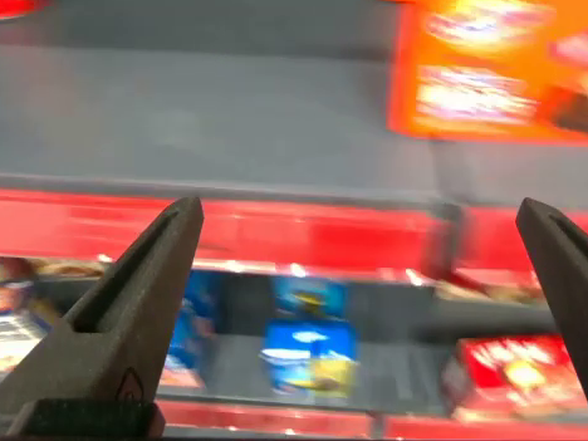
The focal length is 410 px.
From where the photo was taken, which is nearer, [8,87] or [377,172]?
[377,172]

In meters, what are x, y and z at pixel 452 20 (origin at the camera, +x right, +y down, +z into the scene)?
(0.079, -0.099, 0.196)

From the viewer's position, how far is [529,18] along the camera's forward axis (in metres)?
0.19

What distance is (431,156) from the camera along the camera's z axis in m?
0.24

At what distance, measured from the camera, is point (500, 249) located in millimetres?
217

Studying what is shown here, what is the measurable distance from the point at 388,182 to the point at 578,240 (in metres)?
0.14

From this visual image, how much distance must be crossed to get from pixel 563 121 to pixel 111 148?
27.1 cm

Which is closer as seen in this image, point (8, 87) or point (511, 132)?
point (511, 132)

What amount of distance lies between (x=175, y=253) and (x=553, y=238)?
95 millimetres

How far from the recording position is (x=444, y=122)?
0.24 m

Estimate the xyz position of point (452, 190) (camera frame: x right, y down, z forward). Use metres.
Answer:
(0.088, -0.017, 0.219)

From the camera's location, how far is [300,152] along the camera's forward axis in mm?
247

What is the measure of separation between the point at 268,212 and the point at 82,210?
0.340 ft

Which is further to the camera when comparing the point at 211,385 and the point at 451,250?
the point at 211,385

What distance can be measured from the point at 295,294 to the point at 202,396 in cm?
18.0

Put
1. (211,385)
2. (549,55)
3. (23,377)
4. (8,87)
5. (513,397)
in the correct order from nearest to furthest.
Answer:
1. (23,377)
2. (549,55)
3. (8,87)
4. (513,397)
5. (211,385)

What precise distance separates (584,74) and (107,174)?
0.882 feet

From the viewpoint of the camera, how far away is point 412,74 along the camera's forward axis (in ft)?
0.72

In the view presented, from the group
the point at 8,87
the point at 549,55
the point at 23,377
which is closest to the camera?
the point at 23,377

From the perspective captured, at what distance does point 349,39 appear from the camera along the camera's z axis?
13.09 inches

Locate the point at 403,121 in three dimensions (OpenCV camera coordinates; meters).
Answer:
(0.067, -0.060, 0.243)

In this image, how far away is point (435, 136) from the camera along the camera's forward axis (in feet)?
0.81

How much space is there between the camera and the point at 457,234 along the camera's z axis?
21.9 centimetres
